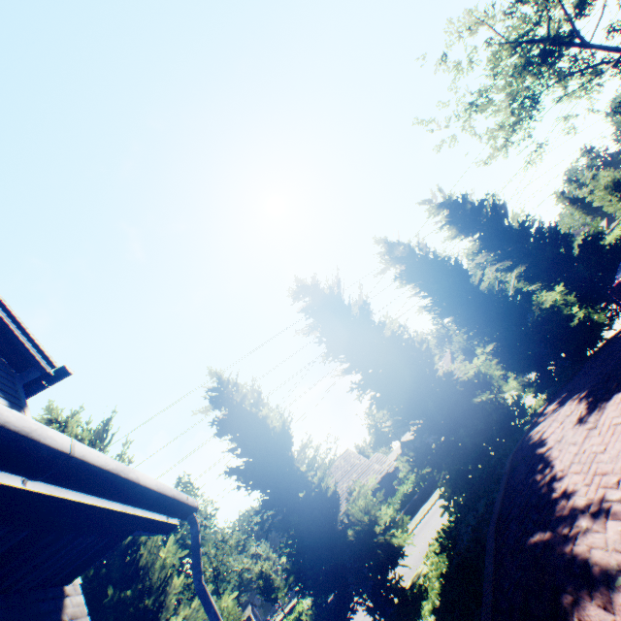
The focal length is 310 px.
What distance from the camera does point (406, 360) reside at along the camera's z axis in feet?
40.6

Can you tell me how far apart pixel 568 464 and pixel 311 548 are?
22.5ft

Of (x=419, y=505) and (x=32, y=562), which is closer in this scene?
(x=32, y=562)

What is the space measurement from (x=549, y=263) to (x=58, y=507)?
19.2 metres

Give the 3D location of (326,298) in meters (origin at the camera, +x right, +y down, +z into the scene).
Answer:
(0.68, -0.52, 13.25)

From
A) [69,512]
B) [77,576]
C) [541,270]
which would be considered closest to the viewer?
[69,512]

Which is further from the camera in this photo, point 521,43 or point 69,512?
point 521,43

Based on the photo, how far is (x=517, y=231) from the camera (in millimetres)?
16391

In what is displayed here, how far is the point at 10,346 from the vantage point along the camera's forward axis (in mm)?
5191

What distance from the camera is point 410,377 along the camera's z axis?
37.0 feet

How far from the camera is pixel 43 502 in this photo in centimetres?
195

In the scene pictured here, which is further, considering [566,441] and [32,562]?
[566,441]

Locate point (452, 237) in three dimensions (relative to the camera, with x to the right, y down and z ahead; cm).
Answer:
(858, -442, 1873)

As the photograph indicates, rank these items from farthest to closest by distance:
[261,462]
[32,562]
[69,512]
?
[261,462], [32,562], [69,512]

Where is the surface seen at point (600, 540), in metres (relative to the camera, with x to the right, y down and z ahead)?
(2.82, 2.25, 3.03)

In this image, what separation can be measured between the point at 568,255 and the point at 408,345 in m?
10.8

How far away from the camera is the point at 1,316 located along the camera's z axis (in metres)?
4.96

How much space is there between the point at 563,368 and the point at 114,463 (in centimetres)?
1465

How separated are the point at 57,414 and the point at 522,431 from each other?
15.1 meters

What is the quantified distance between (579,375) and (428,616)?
7.97 metres

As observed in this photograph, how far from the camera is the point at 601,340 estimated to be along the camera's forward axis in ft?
38.3

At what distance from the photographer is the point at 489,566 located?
14.2 feet

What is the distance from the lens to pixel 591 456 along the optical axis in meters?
4.40
